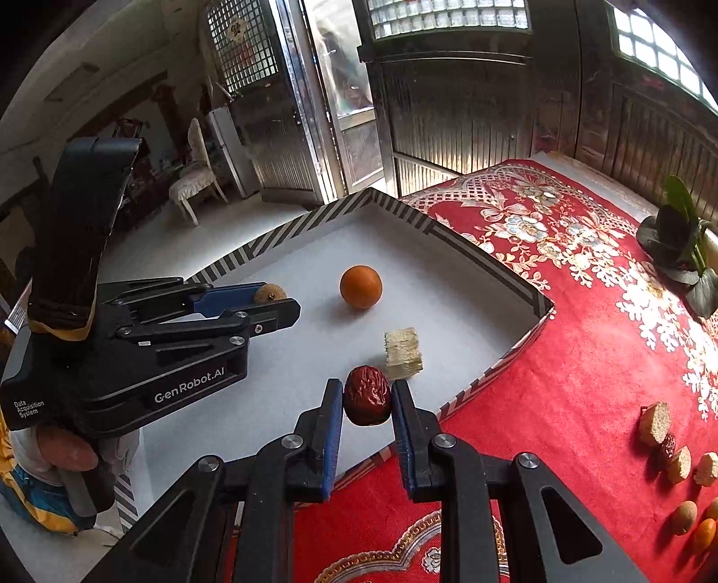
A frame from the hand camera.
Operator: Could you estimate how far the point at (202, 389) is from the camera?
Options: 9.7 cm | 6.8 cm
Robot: 9.7 cm
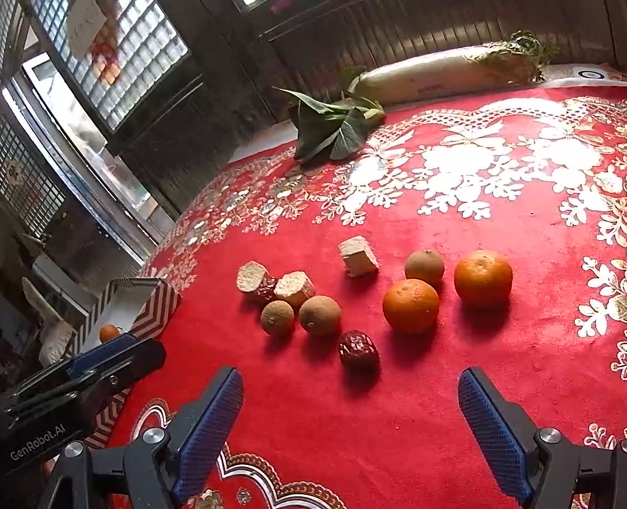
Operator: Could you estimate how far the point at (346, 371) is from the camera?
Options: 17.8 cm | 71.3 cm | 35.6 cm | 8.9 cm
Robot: 17.8 cm
